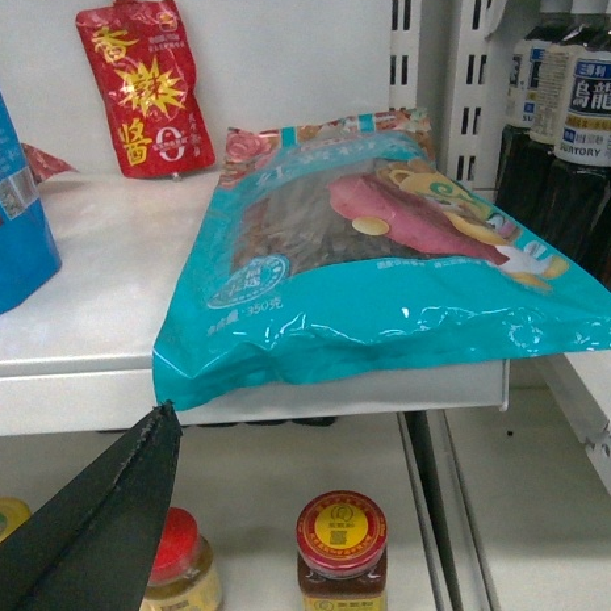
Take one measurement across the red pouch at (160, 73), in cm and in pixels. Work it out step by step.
Real size ~ 9.1 cm
Endpoints: (100, 92), (194, 63)
Size in the image = sqrt((194 - 100)**2 + (92 - 63)**2) = 98 px
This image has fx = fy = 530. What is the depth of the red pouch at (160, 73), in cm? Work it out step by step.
Depth = focal length * real size / size in the image = 530 * 9.1 / 98 = 49.2 cm
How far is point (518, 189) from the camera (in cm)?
49.6
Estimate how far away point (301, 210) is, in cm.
31.9
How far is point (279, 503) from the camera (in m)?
0.560
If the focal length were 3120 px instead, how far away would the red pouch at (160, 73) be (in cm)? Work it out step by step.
Depth = focal length * real size / size in the image = 3120 * 9.1 / 98 = 289.7 cm
